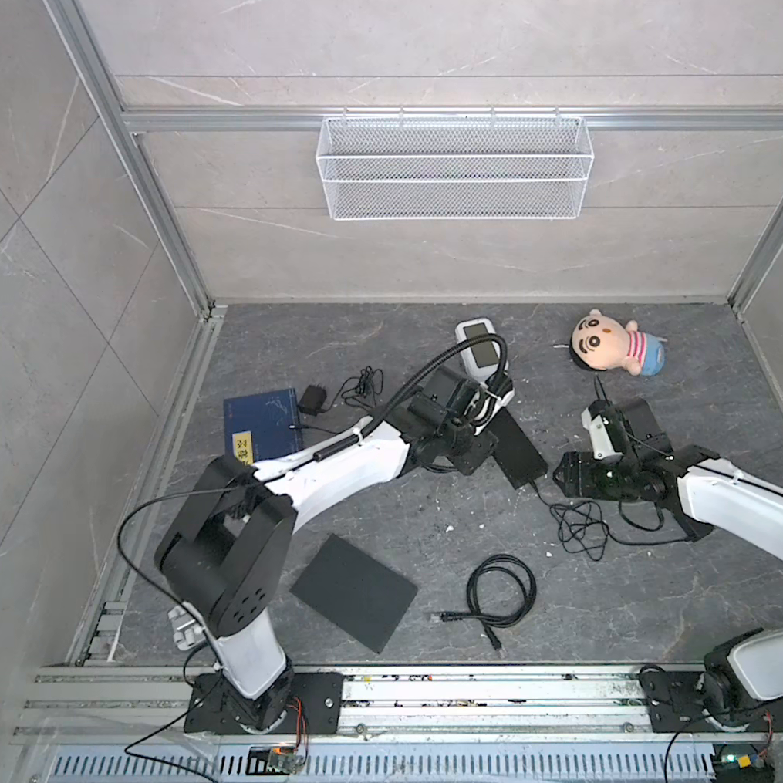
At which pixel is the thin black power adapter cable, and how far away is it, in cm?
(582, 529), 90.0 cm
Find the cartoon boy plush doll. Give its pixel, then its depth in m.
(601, 341), 1.054 m
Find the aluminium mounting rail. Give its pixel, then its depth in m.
(62, 703), 0.757 m
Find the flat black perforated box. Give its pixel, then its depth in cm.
(350, 588), 83.3 cm
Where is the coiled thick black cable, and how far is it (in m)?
(504, 561), 0.873 m
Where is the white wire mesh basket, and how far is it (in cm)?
(524, 173), 90.4 cm
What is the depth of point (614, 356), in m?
1.059
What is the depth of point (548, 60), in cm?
87.9
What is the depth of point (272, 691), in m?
0.651
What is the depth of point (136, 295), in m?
1.015
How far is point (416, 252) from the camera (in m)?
1.176
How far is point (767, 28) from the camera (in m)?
0.853
